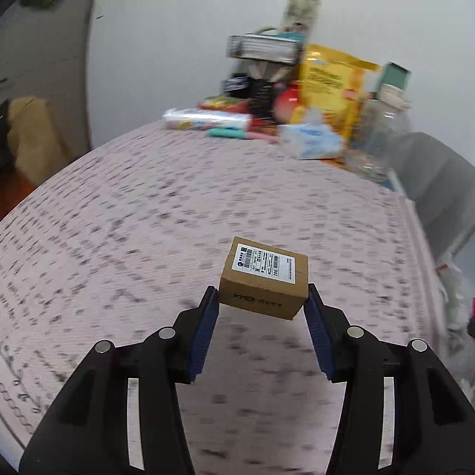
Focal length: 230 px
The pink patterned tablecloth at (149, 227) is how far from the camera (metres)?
0.241 m
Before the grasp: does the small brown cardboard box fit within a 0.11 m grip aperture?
yes
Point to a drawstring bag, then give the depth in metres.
I can't find the drawstring bag in this picture.
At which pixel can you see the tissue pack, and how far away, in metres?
(311, 140), 0.429 m
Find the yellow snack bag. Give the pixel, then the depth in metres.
(333, 91), 0.510 m
